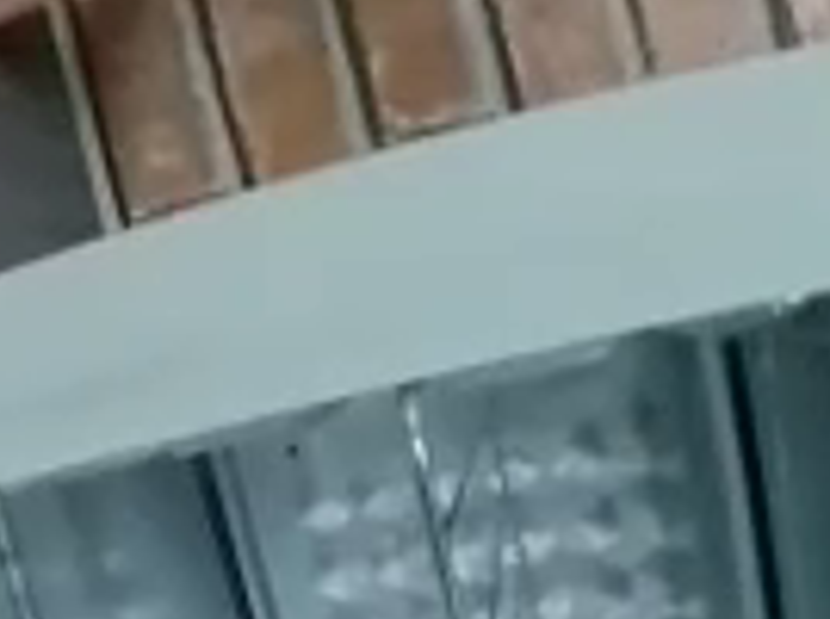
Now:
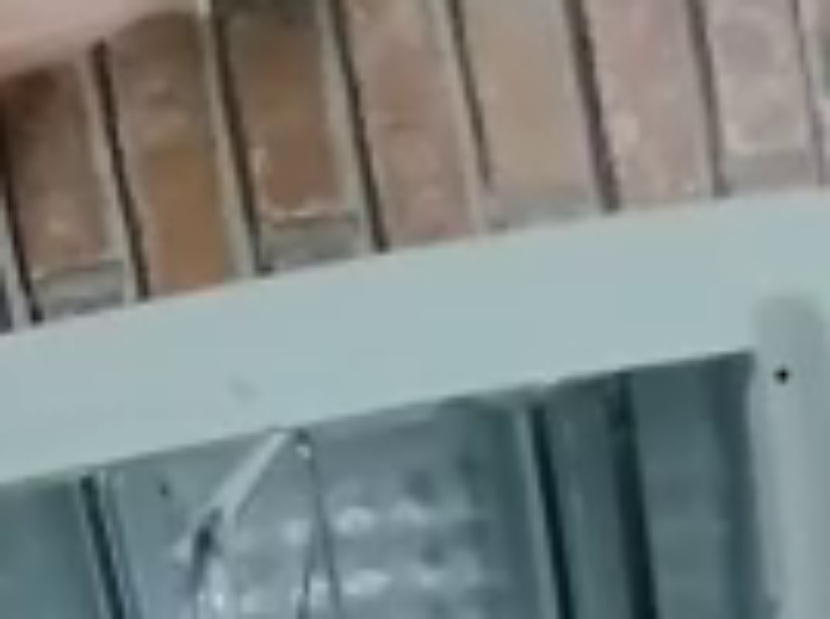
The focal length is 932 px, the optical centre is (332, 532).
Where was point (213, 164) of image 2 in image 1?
[327, 71]
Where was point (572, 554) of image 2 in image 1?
[777, 511]
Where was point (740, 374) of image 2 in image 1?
out of view
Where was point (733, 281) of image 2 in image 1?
out of view
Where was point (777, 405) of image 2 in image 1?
out of view
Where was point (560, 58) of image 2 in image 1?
out of view
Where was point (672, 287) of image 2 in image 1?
out of view
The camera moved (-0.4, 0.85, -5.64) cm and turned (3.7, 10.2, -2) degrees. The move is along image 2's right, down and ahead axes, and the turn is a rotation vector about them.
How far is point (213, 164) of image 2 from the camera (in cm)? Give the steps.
Match in image 1: (327, 71)
Lens distortion: too large to triangulate
Estimated depth ≈ 43.6 cm
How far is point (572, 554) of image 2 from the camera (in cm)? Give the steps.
Match in image 1: (777, 511)
Lens distortion: too large to triangulate
Estimated depth ≈ 37.9 cm
